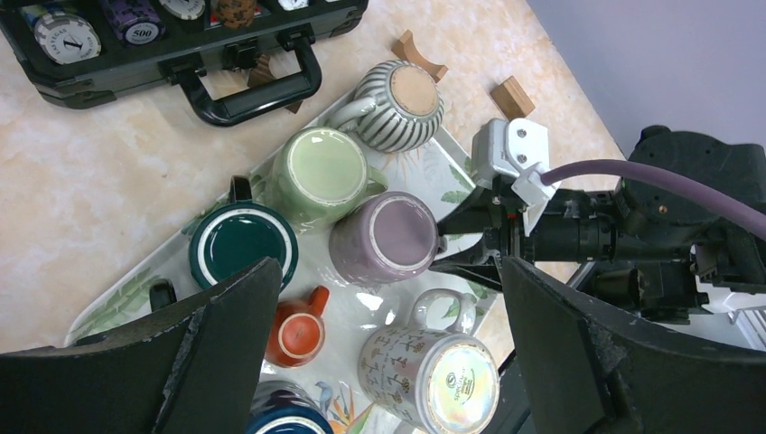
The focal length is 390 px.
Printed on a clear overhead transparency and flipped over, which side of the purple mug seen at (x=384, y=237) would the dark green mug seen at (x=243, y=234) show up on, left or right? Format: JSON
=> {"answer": "right"}
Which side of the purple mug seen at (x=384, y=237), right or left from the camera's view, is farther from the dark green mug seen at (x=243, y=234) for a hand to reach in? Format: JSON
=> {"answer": "right"}
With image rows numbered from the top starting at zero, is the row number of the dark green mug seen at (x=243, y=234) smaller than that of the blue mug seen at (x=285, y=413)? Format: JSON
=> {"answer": "yes"}
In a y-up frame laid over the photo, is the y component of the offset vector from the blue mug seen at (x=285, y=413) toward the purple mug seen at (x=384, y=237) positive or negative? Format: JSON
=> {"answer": "positive"}
